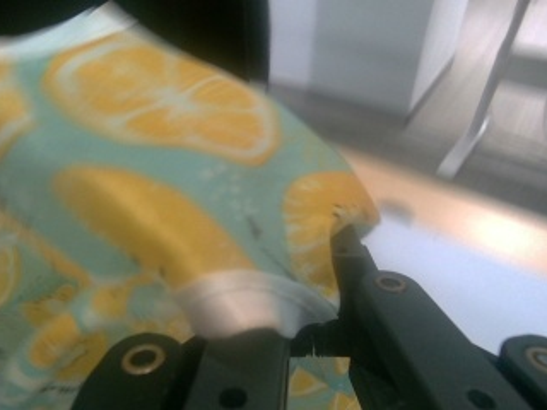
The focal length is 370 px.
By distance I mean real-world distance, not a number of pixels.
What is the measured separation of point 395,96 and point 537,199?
696mm

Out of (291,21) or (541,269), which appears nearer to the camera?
(541,269)

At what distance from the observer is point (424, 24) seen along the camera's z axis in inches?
57.45

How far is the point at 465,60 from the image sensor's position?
2193 millimetres

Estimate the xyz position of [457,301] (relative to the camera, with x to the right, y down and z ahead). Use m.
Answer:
(0.155, 0.081, 0.313)

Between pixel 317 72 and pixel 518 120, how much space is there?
3.089ft

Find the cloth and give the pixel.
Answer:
(139, 171)

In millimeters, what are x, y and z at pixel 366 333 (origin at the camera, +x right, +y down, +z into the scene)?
(18, 25, 71)

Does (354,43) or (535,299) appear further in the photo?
(354,43)

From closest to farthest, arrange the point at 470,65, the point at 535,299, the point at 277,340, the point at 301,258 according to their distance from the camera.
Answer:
the point at 277,340
the point at 301,258
the point at 535,299
the point at 470,65

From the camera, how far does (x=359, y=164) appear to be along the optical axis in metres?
0.48

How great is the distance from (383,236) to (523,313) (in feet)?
0.43

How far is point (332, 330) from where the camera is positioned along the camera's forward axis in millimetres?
78

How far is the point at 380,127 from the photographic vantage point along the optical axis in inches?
64.78

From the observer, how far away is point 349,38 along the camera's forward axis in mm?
1622

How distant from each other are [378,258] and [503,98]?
6.143 feet

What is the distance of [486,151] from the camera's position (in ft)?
5.04

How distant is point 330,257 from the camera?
0.274ft
